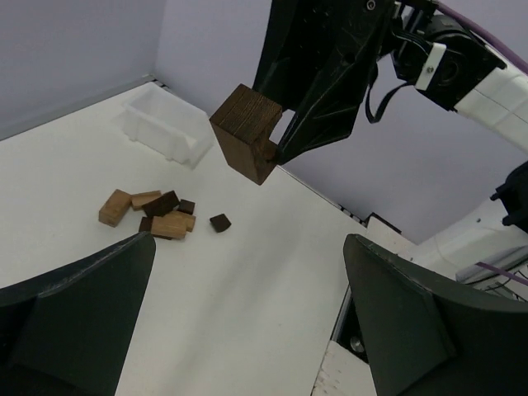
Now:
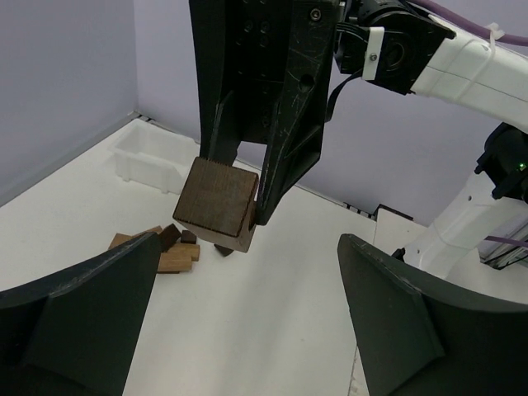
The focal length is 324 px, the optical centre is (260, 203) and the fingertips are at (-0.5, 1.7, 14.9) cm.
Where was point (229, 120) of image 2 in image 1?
[278, 81]
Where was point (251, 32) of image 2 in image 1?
[317, 13]
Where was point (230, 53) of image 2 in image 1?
[296, 25]
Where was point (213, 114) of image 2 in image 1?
[267, 68]
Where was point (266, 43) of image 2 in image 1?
[327, 25]
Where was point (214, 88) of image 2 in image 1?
[274, 48]
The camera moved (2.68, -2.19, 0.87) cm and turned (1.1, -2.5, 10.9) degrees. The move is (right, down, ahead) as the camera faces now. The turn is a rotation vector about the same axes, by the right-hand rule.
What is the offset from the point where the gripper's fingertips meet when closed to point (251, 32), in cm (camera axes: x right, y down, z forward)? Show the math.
In image 1: (317, 13)
Lens distortion: small
With the camera's turn undone = (317, 13) rotated by (-1.1, 2.5, -10.9) degrees = (295, 11)
Disparity in x = 295 − 251 = 44 px
Pixels from centre = 295 − 260 = 35 px
Depth = (focal length × move right − pixels from centre × move ahead) / disparity = (324 × 2.68 − 35 × 0.87) / 44 = (868.32 − 30.45) / 44 = 837.87 / 44 = 19.0 cm
Right of the camera = (x − centre x) × depth / focal length = (251 − 260) × 19.0 / 324 = -0.5 cm
Down from the camera = (y − centre y) × depth / focal length = (32 − 203) × 19.0 / 324 = -10.0 cm
Offset = (right, down, depth) − fingertips = (-0.5, -10.0, 19.0) − (-0.5, 1.7, 14.9) = (0.0, -11.7, 4.1) cm
Is that point where the fingertips would close? no
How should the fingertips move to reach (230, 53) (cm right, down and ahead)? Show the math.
In image 1: (296, 25)
Lens distortion: small
With the camera's turn undone = (296, 25) rotated by (-1.1, 2.5, -10.9) degrees = (276, 27)
Disparity in x = 276 − 230 = 46 px
Pixels from centre = 276 − 260 = 16 px
Depth = (focal length × move right − pixels from centre × move ahead) / disparity = (324 × 2.68 − 16 × 0.87) / 46 = (868.32 − 13.92) / 46 = 854.4 / 46 = 18.6 cm
Right of the camera = (x − centre x) × depth / focal length = (230 − 260) × 18.6 / 324 = -1.7 cm
Down from the camera = (y − centre y) × depth / focal length = (53 − 203) × 18.6 / 324 = -8.6 cm
Offset = (right, down, depth) − fingertips = (-1.7, -8.6, 18.6) − (-0.5, 1.7, 14.9) = (-1.2, -10.3, 3.7) cm
Is that point where the fingertips would close? no
